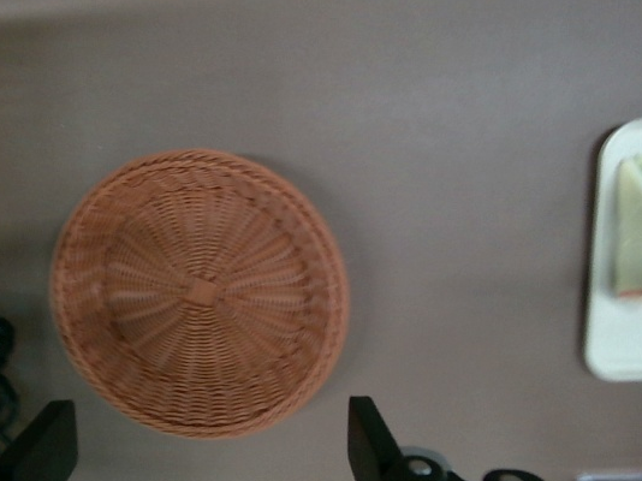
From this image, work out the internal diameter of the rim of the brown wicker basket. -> 272 millimeters
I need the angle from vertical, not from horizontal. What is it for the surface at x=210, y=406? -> 33°
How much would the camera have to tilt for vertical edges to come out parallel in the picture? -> 80°
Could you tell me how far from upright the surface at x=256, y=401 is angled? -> 37°
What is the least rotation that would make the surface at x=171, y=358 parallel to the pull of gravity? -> 87°
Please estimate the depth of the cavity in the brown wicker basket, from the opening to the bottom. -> 45 millimeters
